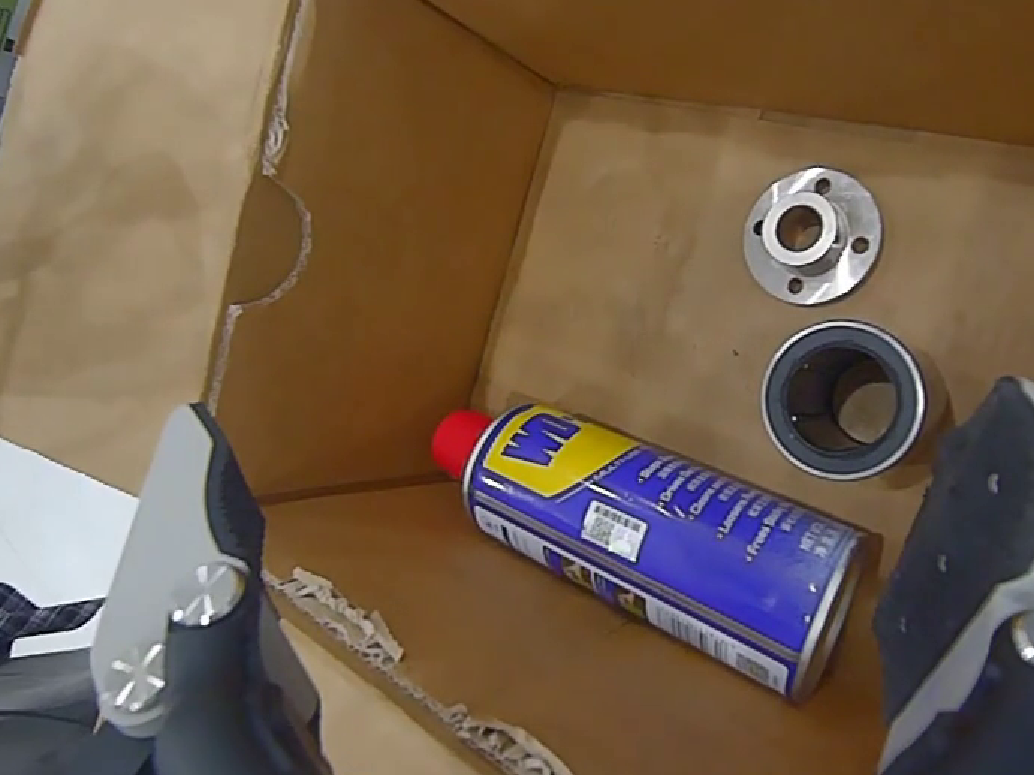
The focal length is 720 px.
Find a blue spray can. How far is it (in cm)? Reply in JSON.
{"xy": [653, 543], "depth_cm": 26.2}
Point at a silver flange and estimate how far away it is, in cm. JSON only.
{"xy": [813, 231], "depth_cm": 29.7}
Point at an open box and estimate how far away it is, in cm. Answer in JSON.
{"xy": [407, 238], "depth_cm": 31.8}
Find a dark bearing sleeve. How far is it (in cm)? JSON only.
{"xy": [846, 397], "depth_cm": 27.0}
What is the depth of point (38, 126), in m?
0.278
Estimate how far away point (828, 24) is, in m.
0.209
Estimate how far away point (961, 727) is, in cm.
6.4
